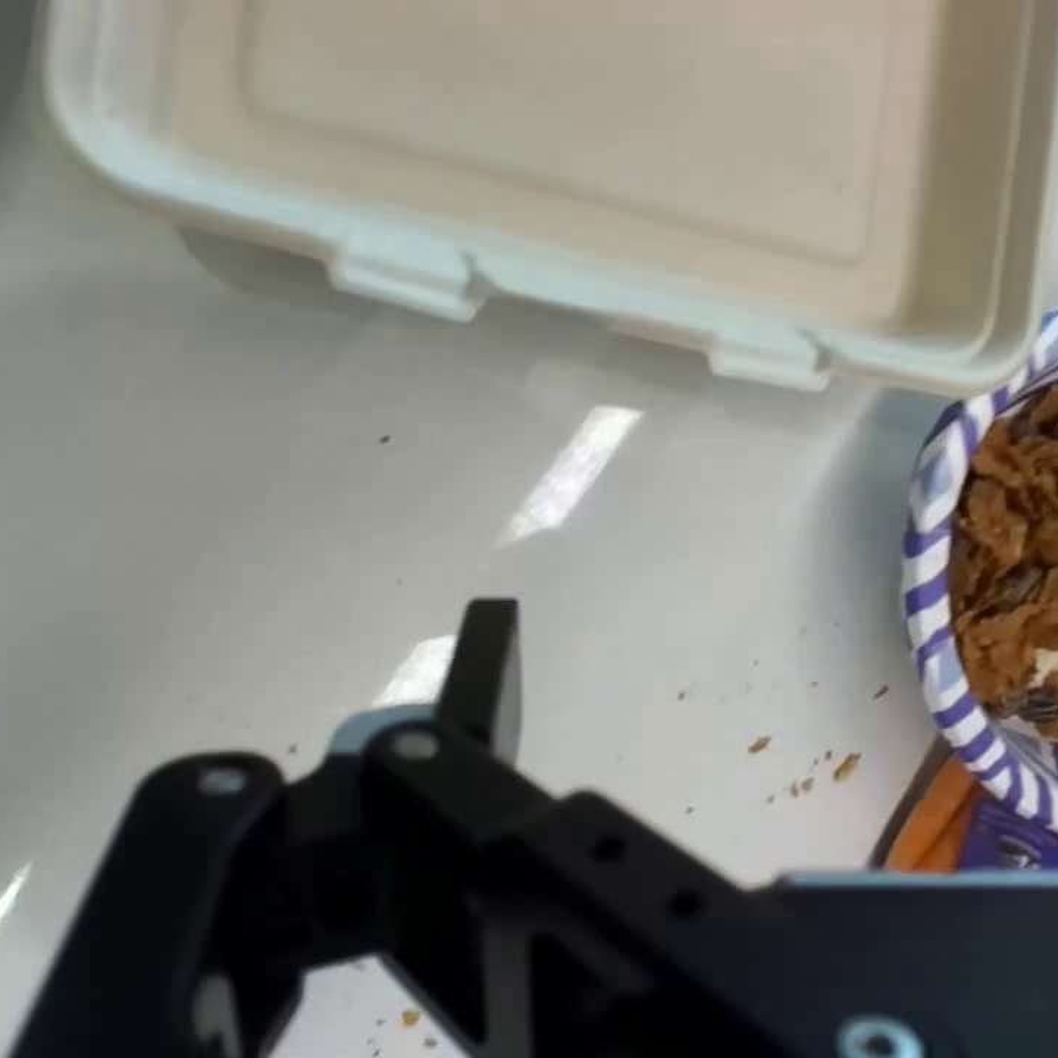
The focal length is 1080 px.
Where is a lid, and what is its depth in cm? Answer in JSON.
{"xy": [742, 174], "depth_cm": 29.1}
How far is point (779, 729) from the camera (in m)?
0.30
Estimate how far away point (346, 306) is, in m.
0.26
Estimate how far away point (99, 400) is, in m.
0.24
